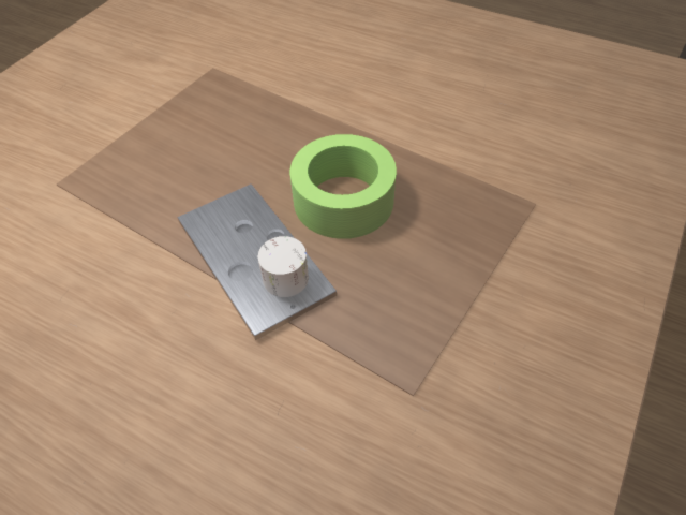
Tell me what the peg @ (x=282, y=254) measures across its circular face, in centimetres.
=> about 5 centimeters
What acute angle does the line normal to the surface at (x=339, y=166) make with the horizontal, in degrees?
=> about 0°
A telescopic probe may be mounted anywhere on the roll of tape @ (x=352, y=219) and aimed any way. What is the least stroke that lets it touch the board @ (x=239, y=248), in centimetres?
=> about 2 centimeters
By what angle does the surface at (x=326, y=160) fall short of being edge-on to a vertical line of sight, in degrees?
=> about 0°
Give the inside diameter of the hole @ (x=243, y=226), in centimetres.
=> about 2 centimeters
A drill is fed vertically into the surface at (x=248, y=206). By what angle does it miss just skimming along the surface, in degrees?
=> about 90°
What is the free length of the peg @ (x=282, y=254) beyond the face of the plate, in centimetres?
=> about 4 centimeters
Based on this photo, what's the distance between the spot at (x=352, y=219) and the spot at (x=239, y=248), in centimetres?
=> about 12 centimeters
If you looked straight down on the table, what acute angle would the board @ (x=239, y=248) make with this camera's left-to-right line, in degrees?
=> about 57°
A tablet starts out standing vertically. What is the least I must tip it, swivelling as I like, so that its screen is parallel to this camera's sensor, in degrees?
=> about 52°
